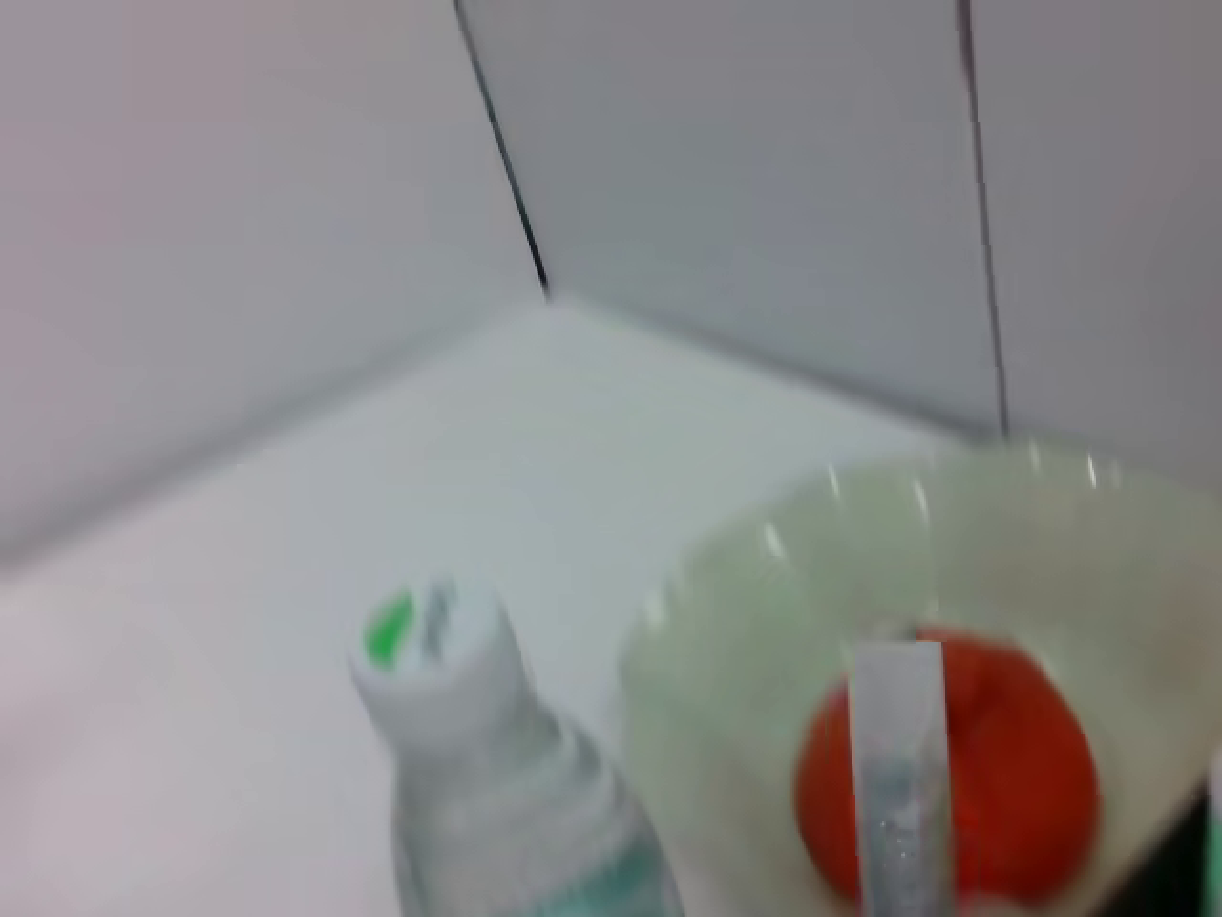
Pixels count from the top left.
the bottle cap at (434,660) aperture needed ... 3.1 centimetres
camera-to-plate distance ... 41.8 centimetres
depth of the bottle cap at (434,660) ... 22.0 centimetres
